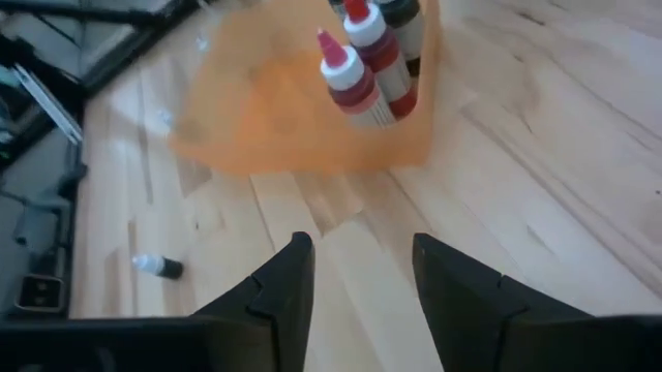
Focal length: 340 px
Of the surface at column 41, row 174 and the surface at column 59, row 292, the camera is farther from the surface at column 41, row 174.
The picture puts the surface at column 290, row 147 at a depth of 28.2 centimeters.
Of the pair the surface at column 109, row 229 and the surface at column 393, row 222, the one farther out is the surface at column 109, row 229.
From where the picture was taken, the surface at column 46, row 286 is about 38.5 centimeters away.
Looking through the camera, the surface at column 233, row 132 is about 40.1 centimeters away.
